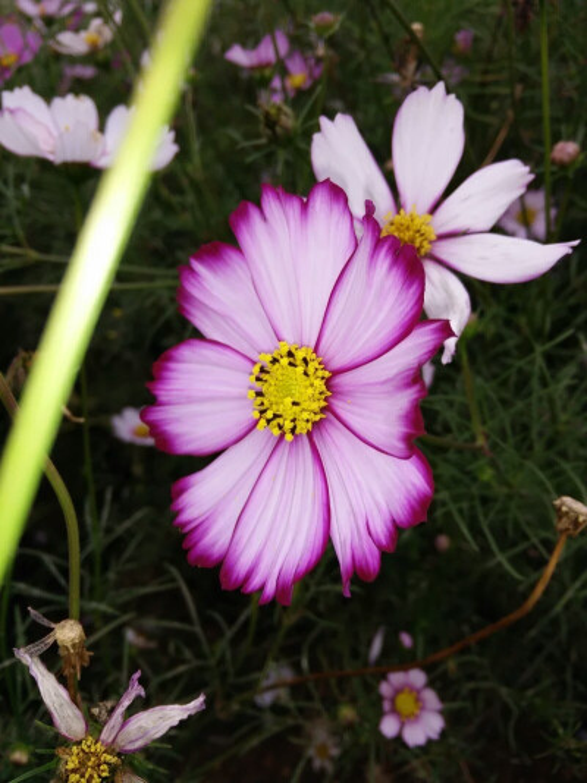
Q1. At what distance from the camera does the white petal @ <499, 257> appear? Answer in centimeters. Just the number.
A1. 22.8

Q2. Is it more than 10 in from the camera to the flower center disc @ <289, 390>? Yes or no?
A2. No

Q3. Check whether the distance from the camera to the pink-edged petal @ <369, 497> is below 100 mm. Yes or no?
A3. No

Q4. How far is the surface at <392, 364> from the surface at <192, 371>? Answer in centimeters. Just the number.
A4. 3.8

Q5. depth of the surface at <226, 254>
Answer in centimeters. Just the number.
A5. 22.2

